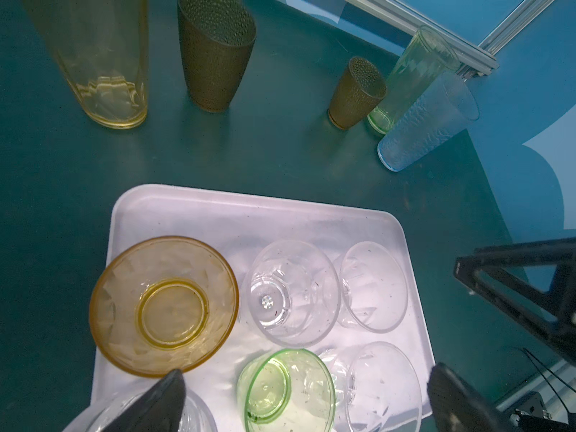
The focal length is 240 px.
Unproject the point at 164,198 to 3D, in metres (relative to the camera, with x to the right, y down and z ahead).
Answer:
(-0.125, -0.015, 0.262)

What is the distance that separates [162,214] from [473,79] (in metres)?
0.88

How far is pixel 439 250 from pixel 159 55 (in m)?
0.50

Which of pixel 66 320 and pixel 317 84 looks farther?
pixel 317 84

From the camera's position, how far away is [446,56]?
1.219ft

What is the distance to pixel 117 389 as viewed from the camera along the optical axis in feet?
0.63

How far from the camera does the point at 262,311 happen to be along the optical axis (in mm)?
254

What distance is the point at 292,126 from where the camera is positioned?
1.229 ft

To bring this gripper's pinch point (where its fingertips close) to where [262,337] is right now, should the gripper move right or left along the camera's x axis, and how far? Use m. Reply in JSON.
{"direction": "left", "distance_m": 0.032}

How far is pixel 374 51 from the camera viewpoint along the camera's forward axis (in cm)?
56.3

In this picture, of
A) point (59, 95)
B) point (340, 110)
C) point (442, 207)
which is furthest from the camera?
point (442, 207)

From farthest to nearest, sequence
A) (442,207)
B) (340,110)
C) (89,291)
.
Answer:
(442,207)
(340,110)
(89,291)

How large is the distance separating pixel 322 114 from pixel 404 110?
14.1 cm

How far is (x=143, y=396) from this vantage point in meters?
0.08

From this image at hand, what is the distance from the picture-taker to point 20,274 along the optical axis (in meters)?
0.20

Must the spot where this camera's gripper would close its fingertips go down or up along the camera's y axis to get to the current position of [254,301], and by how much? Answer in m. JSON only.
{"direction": "down", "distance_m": 0.027}

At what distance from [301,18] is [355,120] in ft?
0.77

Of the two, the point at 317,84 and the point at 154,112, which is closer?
the point at 154,112

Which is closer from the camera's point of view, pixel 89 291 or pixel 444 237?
pixel 89 291

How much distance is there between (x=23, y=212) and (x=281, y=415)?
0.28m

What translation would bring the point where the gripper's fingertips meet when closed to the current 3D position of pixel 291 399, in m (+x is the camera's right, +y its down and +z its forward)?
(-0.002, 0.114, 0.141)

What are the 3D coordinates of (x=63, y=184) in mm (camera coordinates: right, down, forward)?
(-198, -25, 234)

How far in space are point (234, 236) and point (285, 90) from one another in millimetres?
244

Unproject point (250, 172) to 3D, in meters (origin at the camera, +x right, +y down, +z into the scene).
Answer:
(-0.045, -0.048, 0.315)

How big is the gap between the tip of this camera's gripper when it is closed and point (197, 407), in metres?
0.09

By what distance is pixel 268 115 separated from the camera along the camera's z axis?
0.36 metres

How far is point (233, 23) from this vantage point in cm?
28.6
